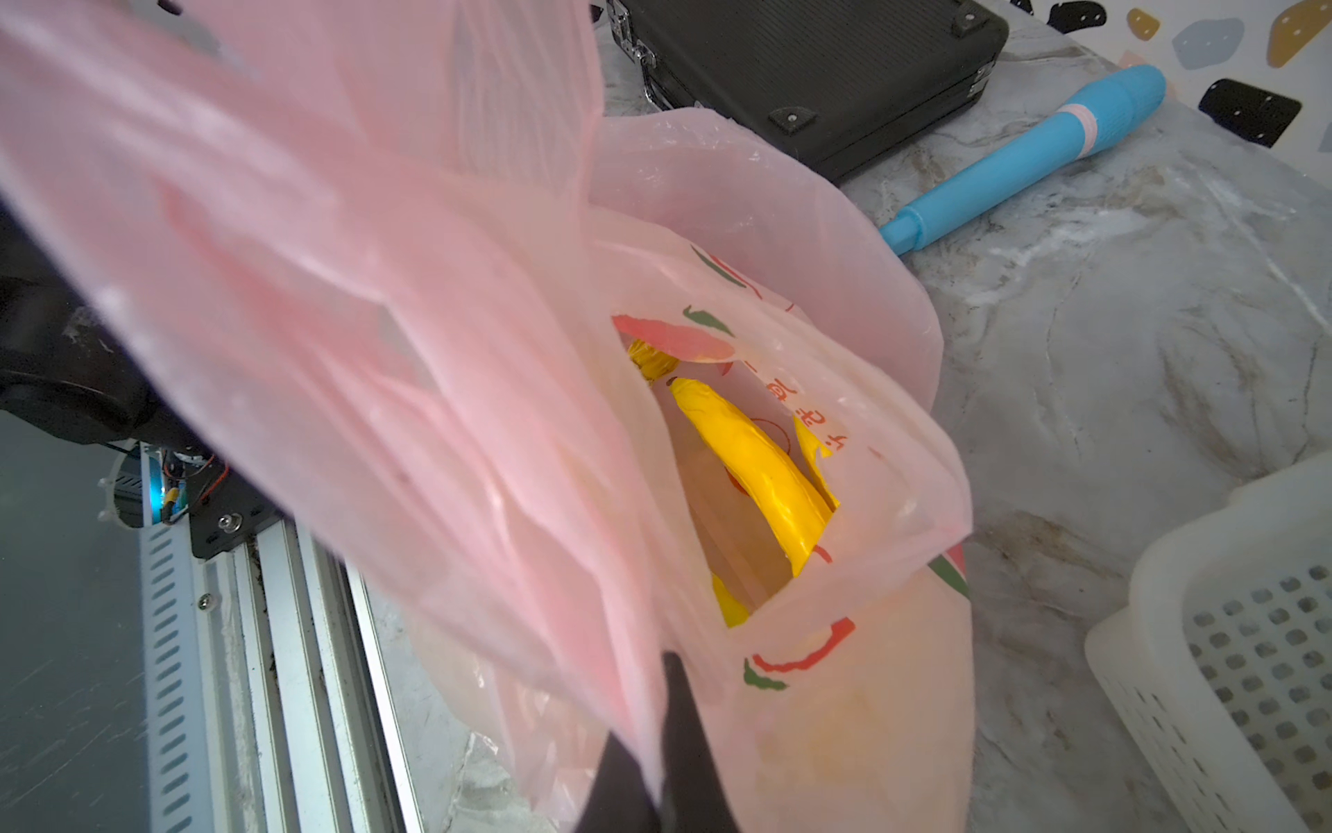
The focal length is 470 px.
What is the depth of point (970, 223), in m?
0.350
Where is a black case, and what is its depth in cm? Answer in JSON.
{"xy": [834, 76], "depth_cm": 34.4}
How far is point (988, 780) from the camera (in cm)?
23.2
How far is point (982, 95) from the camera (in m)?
0.394
